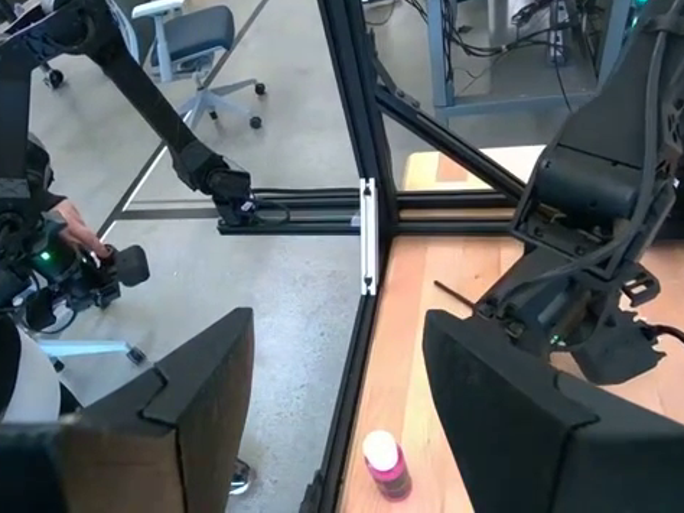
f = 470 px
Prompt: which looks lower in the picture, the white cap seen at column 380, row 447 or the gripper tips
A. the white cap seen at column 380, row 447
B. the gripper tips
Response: A

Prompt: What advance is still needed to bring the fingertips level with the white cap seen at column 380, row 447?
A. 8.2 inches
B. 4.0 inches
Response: A

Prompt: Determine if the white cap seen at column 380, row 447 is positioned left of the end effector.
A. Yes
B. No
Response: B

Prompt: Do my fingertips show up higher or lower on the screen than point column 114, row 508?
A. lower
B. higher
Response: B

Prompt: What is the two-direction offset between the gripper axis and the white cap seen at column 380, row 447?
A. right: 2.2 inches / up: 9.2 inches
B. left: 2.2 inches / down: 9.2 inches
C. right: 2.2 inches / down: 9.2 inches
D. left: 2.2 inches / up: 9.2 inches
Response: C

